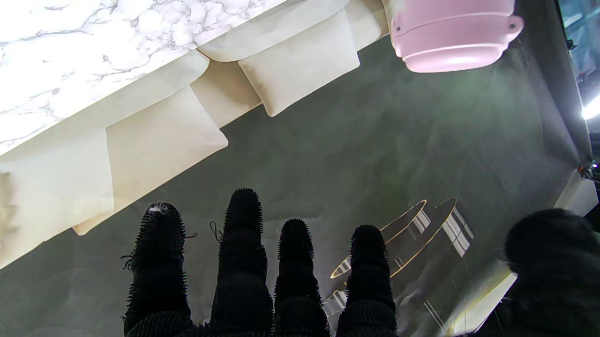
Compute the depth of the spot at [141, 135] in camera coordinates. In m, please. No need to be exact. 0.51 m
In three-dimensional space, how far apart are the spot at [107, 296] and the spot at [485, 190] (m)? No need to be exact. 1.07 m
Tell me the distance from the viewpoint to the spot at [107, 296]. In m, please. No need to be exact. 0.48 m
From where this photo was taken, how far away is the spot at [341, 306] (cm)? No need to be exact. 72 cm
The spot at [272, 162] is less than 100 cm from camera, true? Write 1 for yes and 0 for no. 1
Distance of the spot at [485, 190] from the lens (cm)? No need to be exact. 85 cm
